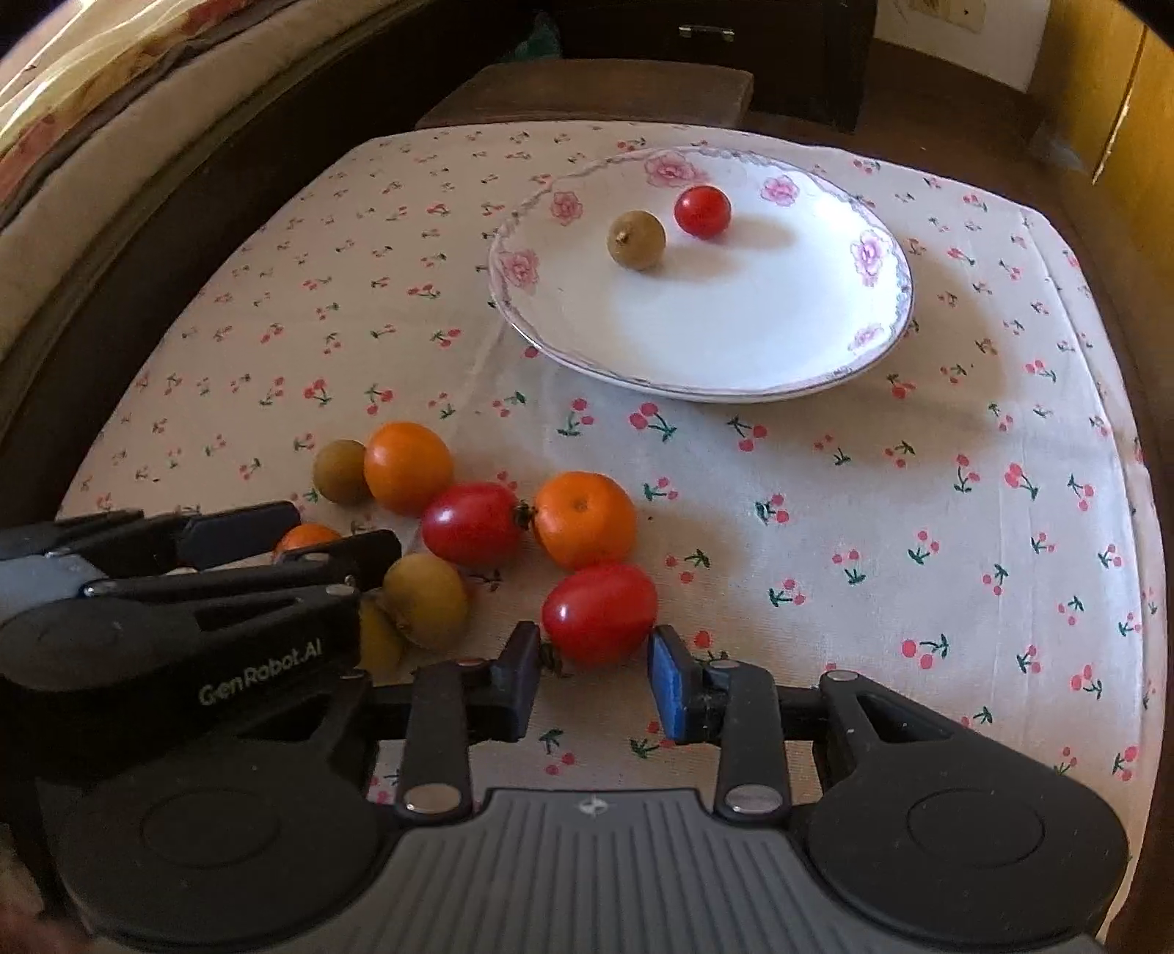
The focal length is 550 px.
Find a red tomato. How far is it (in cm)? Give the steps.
Pixel: (601, 610)
Opposite edges: (562, 652), (642, 571)
Size in pixels = sqrt((642 - 562)^2 + (652 - 571)^2) = 114 px
Physical size: about 3.4 cm
Depth = focal length * physical size / size in pixels = 550 * 3.4 / 114 = 16.4 cm
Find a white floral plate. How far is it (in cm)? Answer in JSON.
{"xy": [776, 310], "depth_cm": 22.5}
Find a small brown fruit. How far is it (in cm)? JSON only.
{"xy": [637, 233], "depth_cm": 22.7}
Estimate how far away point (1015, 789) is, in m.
0.05
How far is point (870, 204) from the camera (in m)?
0.27
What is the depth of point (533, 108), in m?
0.36
